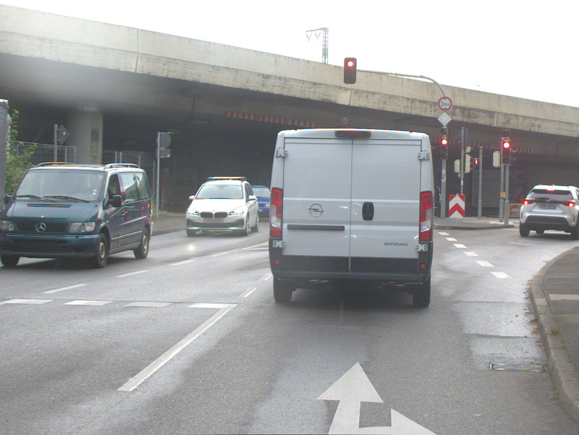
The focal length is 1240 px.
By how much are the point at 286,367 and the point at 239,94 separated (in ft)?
148

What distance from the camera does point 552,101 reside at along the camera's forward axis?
6920cm

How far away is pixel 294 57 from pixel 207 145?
23872 mm

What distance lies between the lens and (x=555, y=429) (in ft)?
27.8

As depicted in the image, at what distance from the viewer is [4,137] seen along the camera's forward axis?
1029 inches

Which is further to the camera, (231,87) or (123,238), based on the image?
(231,87)

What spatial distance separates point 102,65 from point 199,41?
5.05 metres

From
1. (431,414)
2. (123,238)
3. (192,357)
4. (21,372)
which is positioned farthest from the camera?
(123,238)

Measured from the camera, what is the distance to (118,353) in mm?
11434

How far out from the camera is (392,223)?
15.0 metres

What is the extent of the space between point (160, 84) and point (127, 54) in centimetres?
452

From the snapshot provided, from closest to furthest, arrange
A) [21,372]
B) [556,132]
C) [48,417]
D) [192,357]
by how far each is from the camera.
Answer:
[48,417] < [21,372] < [192,357] < [556,132]

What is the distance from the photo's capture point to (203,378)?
10.1 meters

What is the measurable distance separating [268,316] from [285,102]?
43317 mm

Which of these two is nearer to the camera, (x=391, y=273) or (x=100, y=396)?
(x=100, y=396)

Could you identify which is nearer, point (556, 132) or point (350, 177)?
point (350, 177)

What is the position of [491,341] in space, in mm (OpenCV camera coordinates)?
(2119, 1291, 13018)

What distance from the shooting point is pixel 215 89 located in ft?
177

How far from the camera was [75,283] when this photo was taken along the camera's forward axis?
61.4ft

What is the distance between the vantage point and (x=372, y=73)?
58668 millimetres

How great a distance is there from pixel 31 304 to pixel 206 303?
2.24 m

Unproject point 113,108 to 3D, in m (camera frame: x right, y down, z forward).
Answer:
(-7.47, -4.59, 52.51)

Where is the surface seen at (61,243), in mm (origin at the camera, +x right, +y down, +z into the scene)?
(-4013, 445, 21790)
